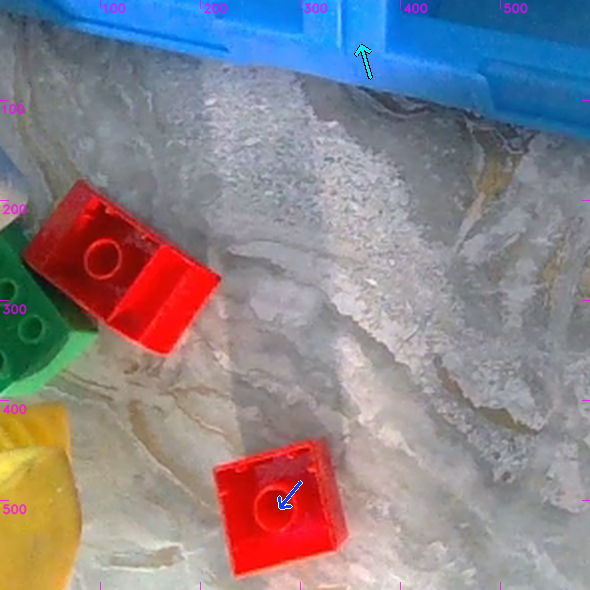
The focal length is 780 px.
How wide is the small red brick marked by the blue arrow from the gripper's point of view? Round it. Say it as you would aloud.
Three centimetres.
